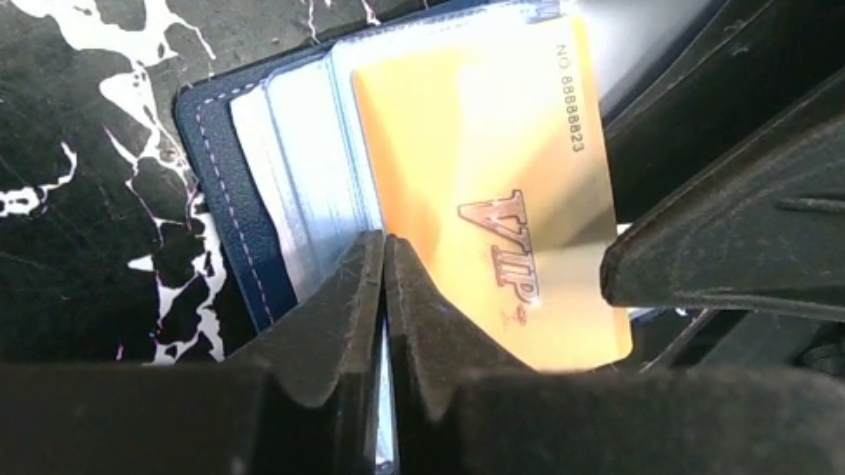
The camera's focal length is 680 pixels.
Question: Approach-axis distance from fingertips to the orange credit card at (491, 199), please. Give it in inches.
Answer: 0.5 inches.

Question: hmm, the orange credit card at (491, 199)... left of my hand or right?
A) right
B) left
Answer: A

